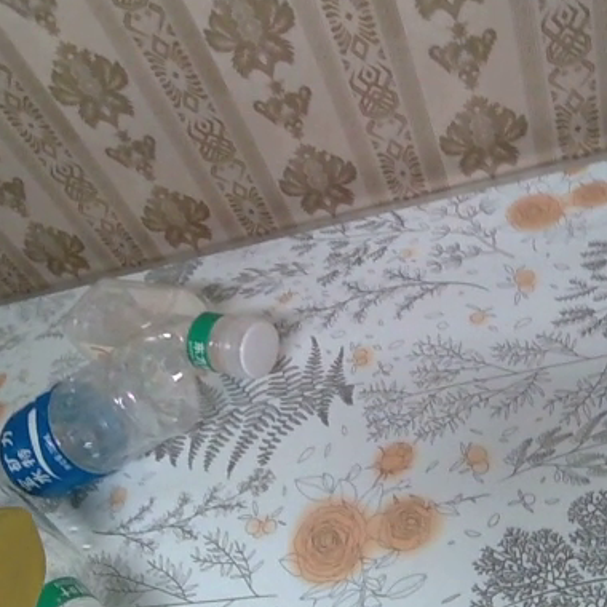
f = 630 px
The blue-labelled bottle @ (x=131, y=400), left or right of the fingertips, and how much?
A. left 0.121 m
B. right 0.121 m
-> A.
In the approach direction, what's the distance between the fingertips and the blue label @ (x=35, y=464)?
A. 0.106 m
B. 0.228 m
-> B.
Does reaching the blue label @ (x=35, y=464) mean moving the hand left or right?
A. left
B. right
-> A.
